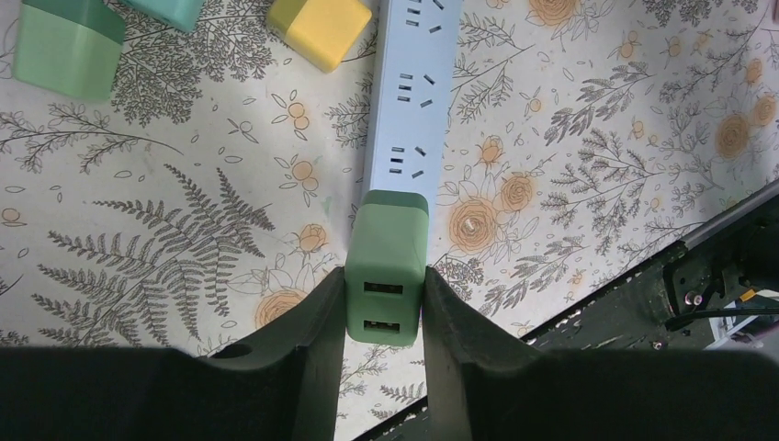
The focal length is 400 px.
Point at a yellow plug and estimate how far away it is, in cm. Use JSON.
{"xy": [317, 25], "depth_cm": 21.0}
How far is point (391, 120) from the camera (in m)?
0.23
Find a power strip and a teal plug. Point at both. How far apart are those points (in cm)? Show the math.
Power strip: at (417, 22), depth ≈ 22.4 cm
Teal plug: at (388, 248), depth ≈ 12.8 cm
Offset in the image plane ≈ 12.4 cm
Depth offset = 22.4 − 12.8 = 9.6 cm
Total distance = √(offset in the image plane² + depth offset²) = √(12.4² + 9.6²) = 15.7 cm
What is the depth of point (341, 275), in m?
0.13
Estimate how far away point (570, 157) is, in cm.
30.4
